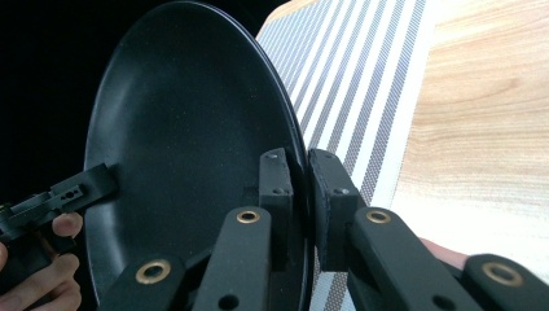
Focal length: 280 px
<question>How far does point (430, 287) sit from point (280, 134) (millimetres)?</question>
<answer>around 73 millimetres</answer>
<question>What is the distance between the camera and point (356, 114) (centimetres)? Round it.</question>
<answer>around 26 centimetres</answer>
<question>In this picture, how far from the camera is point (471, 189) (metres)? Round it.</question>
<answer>around 0.17 metres</answer>
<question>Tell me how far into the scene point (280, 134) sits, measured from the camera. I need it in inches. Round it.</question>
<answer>around 4 inches</answer>
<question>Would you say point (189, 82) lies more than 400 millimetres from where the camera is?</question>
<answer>no</answer>
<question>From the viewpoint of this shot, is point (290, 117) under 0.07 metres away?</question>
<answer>no</answer>
